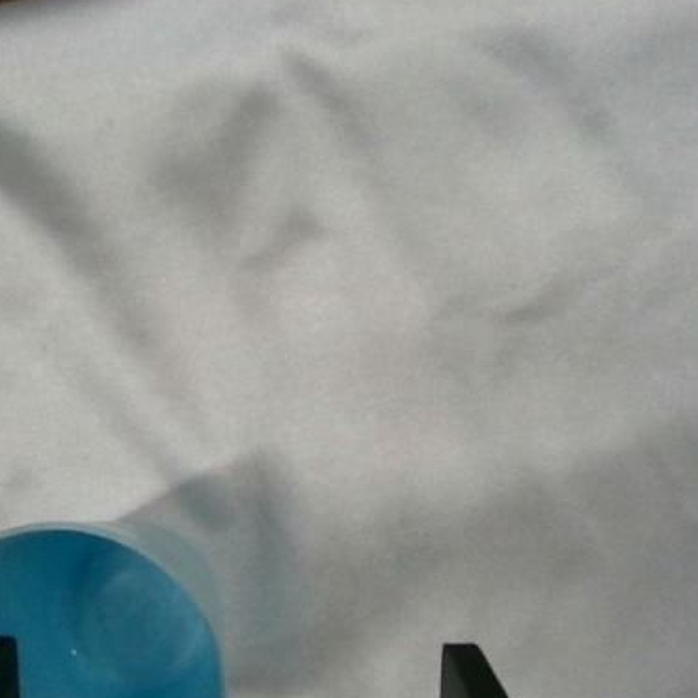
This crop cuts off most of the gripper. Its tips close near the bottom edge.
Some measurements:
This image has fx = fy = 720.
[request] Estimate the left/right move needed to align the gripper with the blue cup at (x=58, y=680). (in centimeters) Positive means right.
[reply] -5.8
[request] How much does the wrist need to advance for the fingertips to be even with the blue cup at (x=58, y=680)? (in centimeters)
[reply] 5.9
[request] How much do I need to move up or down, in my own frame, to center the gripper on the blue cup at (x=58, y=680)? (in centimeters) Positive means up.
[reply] -3.0
